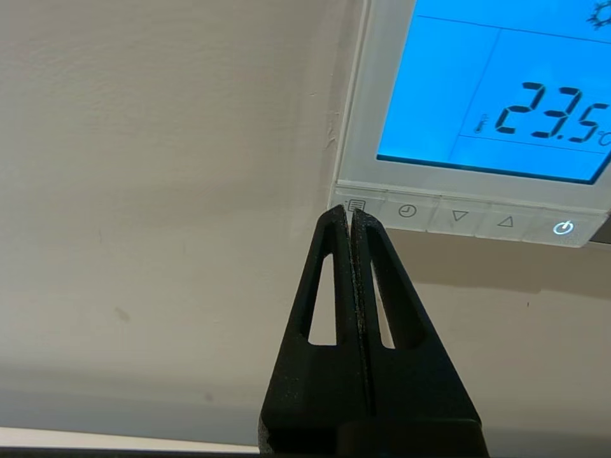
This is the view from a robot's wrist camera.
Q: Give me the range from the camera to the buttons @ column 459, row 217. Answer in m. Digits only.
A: 0.125
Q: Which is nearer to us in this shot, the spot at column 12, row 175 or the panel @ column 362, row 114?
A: panel @ column 362, row 114
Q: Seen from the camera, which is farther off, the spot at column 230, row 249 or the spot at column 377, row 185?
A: spot at column 230, row 249
